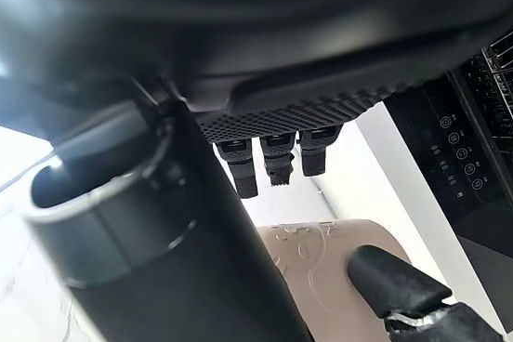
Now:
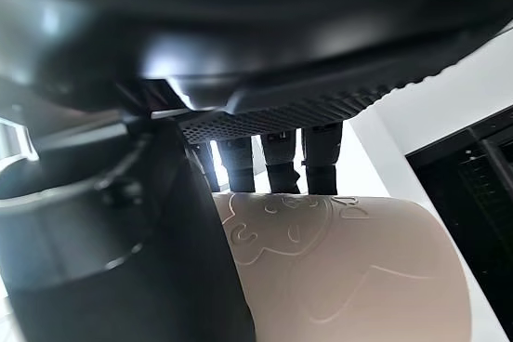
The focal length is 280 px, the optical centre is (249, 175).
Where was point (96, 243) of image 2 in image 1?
moved
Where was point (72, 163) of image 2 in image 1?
moved
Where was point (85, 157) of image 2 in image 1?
moved
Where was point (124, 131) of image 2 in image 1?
moved
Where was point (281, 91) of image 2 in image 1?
on the gripper
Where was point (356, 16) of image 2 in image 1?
on the gripper
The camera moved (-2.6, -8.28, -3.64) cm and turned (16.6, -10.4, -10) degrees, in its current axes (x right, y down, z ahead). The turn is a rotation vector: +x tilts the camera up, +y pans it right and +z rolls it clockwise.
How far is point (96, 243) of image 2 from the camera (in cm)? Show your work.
Same point in image 1: it moved, so can't triangulate
Depth ~ 4.8 cm
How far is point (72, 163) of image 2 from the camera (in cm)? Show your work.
Same point in image 1: it moved, so can't triangulate
Depth ~ 5.0 cm
